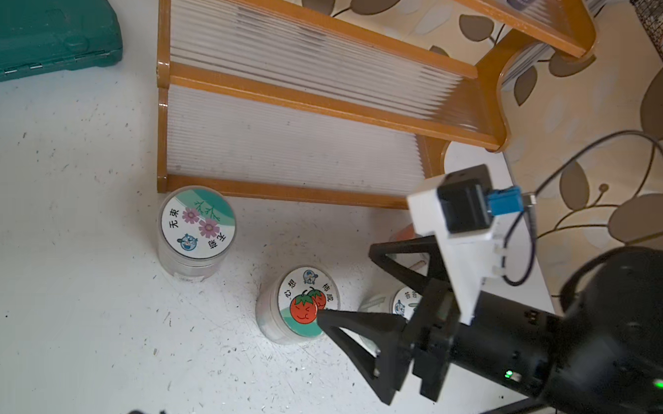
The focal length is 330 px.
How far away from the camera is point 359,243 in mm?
509

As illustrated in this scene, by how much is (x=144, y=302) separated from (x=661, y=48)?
36.96 inches

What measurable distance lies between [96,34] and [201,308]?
0.340m

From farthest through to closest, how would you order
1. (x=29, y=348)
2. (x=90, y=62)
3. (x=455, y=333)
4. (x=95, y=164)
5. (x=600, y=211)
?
(x=600, y=211) → (x=90, y=62) → (x=95, y=164) → (x=29, y=348) → (x=455, y=333)

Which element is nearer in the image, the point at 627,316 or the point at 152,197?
the point at 627,316

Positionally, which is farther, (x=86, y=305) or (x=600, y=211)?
(x=600, y=211)

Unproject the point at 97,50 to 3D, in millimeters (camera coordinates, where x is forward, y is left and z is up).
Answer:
(429, 300, 185)

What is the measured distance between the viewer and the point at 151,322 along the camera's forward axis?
14.12 inches

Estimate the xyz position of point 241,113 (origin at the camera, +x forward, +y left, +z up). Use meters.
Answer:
(0.508, 0.137, 0.129)

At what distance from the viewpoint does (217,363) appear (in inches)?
14.58

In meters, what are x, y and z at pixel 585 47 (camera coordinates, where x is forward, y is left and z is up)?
(0.499, -0.348, 0.203)

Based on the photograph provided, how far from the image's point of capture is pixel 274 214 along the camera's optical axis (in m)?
0.469

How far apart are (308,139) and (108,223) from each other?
0.987 ft

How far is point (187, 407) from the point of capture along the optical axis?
1.122ft

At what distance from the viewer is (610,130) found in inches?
28.60

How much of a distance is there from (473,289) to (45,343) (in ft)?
1.322

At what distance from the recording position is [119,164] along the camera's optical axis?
1.341ft

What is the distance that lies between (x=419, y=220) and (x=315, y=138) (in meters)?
0.360

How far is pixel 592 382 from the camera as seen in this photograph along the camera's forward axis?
0.647 feet

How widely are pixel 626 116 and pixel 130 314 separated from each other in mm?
922

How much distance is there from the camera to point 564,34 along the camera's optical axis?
1.595 ft

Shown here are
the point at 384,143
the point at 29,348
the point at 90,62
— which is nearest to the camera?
the point at 29,348
